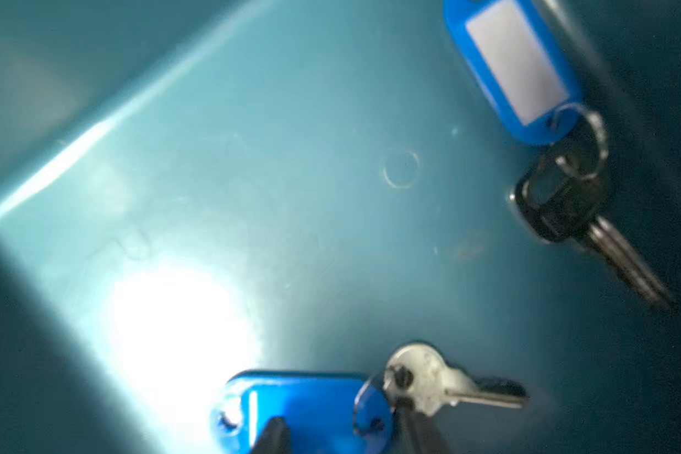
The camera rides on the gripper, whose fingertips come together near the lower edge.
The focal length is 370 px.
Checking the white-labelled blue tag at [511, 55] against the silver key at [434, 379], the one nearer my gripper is the silver key.
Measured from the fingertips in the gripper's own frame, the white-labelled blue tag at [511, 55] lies 4.4 cm right, 8.2 cm up and 4.7 cm forward.
